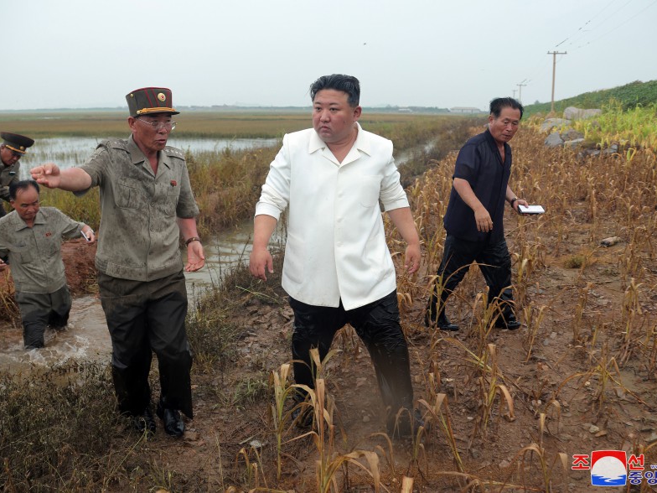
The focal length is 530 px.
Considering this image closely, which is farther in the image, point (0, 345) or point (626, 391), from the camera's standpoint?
point (0, 345)

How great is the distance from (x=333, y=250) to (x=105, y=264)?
121 centimetres

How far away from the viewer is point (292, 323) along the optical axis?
4.80 meters

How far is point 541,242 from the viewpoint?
5872mm

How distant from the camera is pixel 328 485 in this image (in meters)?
2.11

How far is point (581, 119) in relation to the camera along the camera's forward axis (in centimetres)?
1749

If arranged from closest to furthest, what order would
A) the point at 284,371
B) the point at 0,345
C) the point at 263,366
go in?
the point at 284,371, the point at 263,366, the point at 0,345

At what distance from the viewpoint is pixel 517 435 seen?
9.49 ft

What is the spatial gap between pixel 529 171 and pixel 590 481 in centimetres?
844

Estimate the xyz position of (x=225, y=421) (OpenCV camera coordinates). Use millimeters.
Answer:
(-637, 1075, 3295)

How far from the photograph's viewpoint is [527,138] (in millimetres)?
16305

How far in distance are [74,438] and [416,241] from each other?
209 centimetres

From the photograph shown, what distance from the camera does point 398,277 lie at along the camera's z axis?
4816mm

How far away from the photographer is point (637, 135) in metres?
10.4

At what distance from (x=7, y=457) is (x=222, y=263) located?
4.70m

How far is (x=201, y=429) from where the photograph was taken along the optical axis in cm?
323

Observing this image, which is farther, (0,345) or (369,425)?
(0,345)

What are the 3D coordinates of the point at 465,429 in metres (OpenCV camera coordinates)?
(0.78, 1.04, 3.03)

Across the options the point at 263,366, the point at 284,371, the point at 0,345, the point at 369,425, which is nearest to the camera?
the point at 284,371

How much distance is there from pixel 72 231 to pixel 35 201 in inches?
15.2

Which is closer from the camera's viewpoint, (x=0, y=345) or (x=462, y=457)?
(x=462, y=457)

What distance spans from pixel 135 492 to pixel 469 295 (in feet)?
11.2

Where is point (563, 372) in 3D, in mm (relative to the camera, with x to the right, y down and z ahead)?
(1546, 829, 3506)
